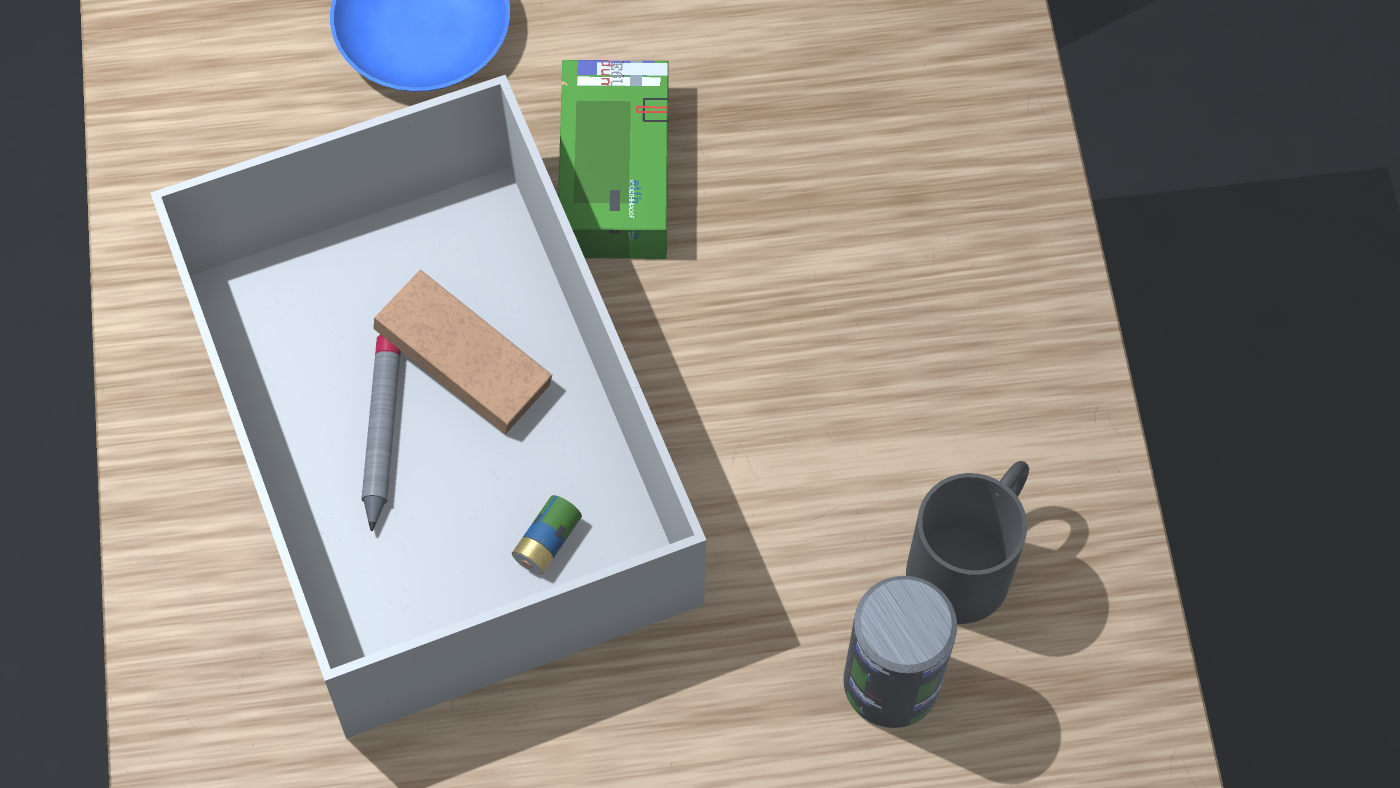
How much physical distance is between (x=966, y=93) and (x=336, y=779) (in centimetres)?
69.9

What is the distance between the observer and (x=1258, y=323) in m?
2.666

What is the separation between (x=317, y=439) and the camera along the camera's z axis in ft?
6.032

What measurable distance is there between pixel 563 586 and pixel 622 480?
174 mm

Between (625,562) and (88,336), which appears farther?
(88,336)

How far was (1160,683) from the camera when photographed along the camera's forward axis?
177.1cm

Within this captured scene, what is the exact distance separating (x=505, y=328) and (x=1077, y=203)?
435 millimetres

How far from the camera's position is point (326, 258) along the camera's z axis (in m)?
1.900

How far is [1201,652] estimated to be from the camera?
251.3 cm

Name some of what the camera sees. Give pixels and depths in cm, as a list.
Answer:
- battery (546, 534): 178.2 cm
- box (462, 351): 183.4 cm

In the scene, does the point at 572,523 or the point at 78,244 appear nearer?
the point at 572,523

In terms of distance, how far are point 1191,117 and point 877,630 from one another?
126.8 cm

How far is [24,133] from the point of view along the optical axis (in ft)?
9.008

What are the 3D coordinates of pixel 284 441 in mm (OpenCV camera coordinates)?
(-294, 34, 1838)

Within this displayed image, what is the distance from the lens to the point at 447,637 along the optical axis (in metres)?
1.657

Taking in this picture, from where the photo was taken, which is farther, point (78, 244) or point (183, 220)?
point (78, 244)

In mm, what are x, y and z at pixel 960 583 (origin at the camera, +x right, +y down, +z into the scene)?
(173, 126, 1720)

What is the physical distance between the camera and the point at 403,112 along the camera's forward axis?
181.8 centimetres
